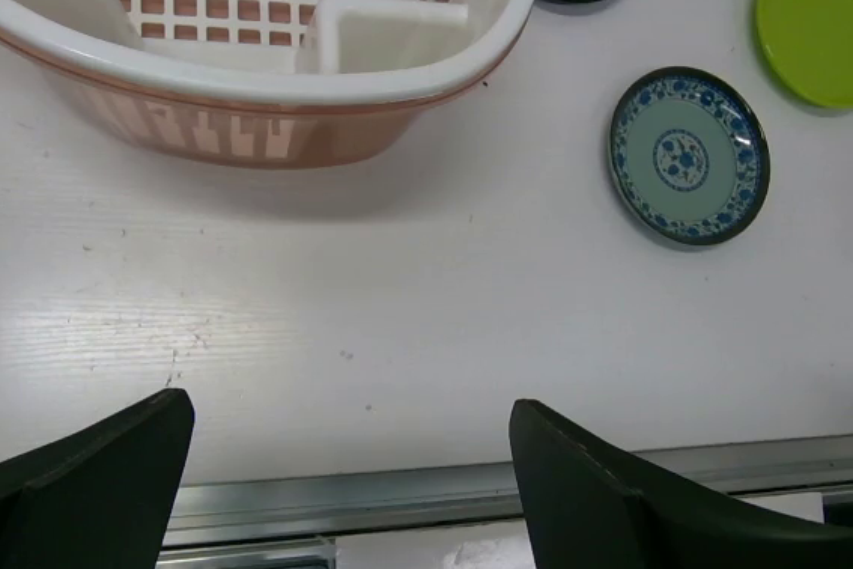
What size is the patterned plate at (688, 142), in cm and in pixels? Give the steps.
True size ≈ 14.7 cm
Opposite edges: (689, 68), (689, 243)
Size in the image = 243 - 68 = 175 px
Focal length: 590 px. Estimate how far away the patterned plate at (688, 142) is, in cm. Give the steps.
Distance from the camera = focal length × true size / size in the image = 590 × 14.7 / 175 = 49.6 cm
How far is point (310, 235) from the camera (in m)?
0.427
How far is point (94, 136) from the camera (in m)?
0.402
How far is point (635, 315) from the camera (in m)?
0.472
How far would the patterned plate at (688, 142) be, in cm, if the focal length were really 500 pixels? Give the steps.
Distance from the camera = focal length × true size / size in the image = 500 × 14.7 / 175 = 42.0 cm
